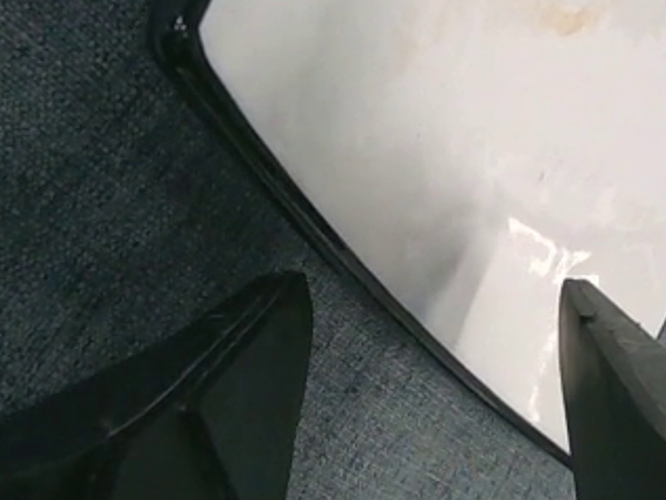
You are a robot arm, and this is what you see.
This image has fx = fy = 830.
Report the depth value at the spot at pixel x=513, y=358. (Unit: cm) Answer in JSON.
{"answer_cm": 20.5}
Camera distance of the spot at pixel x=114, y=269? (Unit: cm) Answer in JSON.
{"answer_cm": 14.0}
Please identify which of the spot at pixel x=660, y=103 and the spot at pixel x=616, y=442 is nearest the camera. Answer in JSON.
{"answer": "spot at pixel x=616, y=442"}
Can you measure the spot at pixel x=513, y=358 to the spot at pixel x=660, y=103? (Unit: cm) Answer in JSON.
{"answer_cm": 8.1}
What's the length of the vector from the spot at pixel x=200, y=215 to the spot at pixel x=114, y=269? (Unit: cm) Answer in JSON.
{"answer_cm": 1.7}
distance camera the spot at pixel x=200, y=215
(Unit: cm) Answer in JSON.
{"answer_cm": 14.7}
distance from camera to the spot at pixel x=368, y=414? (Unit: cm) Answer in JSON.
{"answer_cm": 18.9}
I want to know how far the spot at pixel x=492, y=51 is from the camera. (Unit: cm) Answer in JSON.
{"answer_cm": 16.4}
